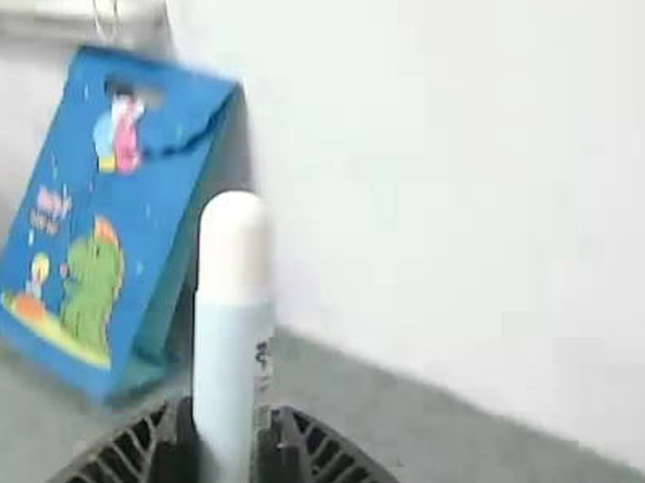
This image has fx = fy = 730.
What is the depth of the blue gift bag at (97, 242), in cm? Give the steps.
True size: about 25.6 cm
Edges: (64, 378), (143, 59)
Size in pixels = sqrt((143 - 64)^2 + (378 - 59)^2) = 329 px
Distance = focal length * true size / size in pixels = 730 * 25.6 / 329 = 56.8 cm
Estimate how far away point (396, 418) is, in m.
0.53
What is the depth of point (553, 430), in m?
0.51
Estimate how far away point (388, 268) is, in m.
0.53
